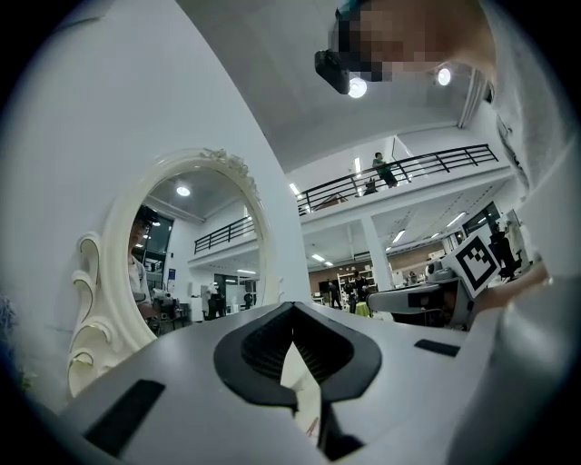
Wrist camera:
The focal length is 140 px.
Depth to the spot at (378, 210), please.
It's about 2540 mm away.
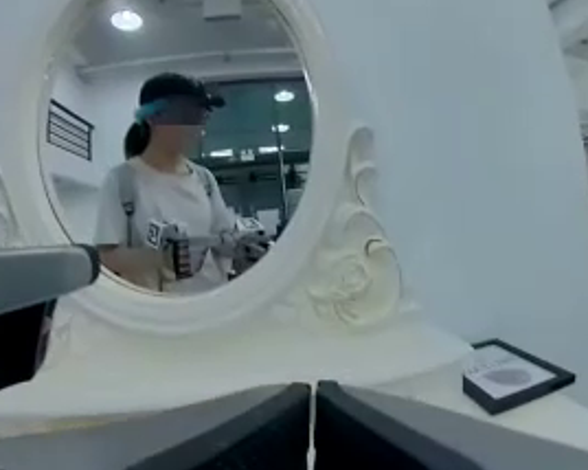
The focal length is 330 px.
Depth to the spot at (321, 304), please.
It's about 488 mm away.
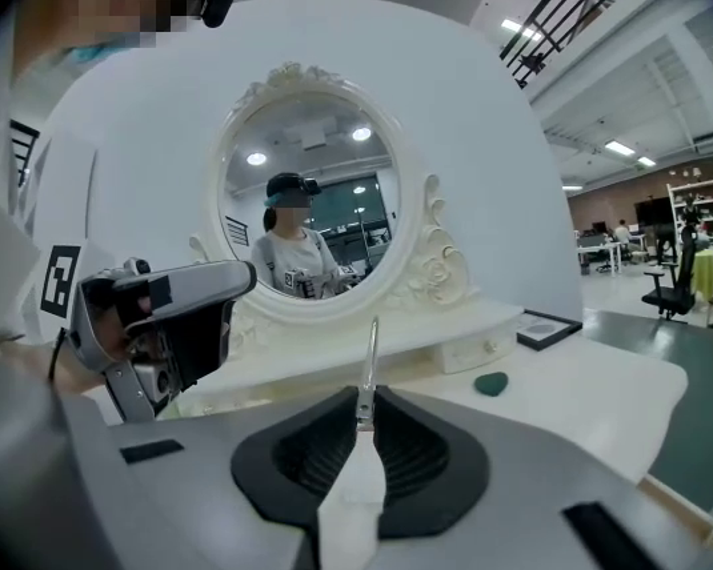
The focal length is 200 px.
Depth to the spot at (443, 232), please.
It's about 425 mm away.
